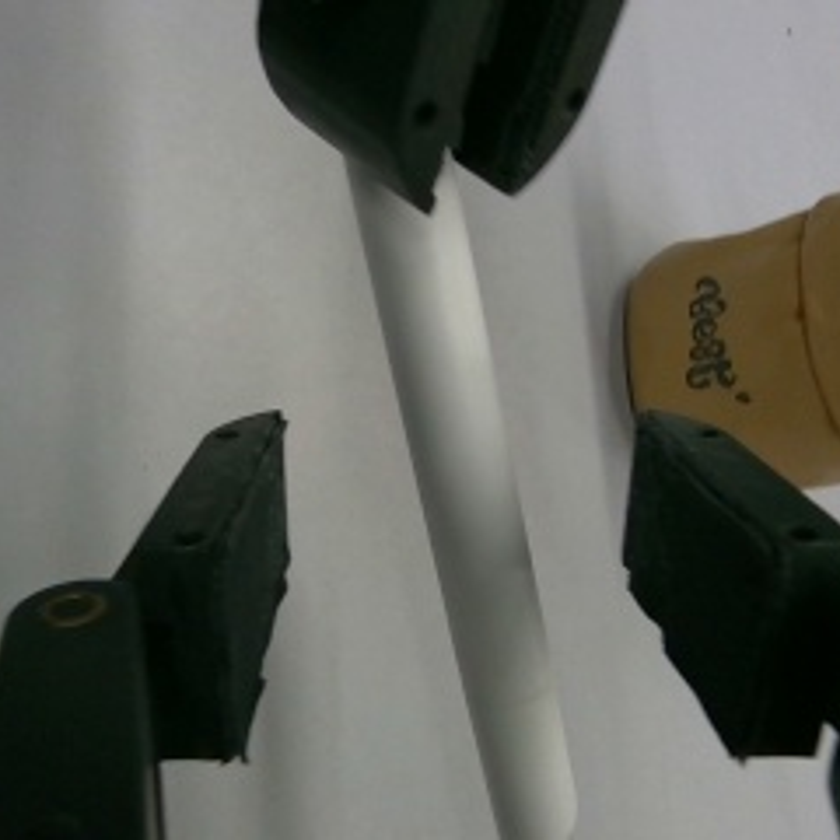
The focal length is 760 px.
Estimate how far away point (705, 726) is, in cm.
22.2
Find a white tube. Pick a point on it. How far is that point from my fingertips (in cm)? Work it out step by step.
Where the fingertips would meet: pixel (454, 463), depth: about 11.2 cm
White tube: pixel (418, 253), depth: about 8.9 cm
Forward = object depth - fingertip depth = 8.9 - 11.2 = -2.3 cm
Right of the fingertips: about -0.6 cm
Down from the fingertips: about -2.6 cm
Straight-line distance = sqrt(forward^2 + right^2 + down^2) = sqrt((-2.3)^2 + (-0.6)^2 + (-2.6)^2) = 3.5 cm
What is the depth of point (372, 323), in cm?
19.0
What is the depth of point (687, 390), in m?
0.212
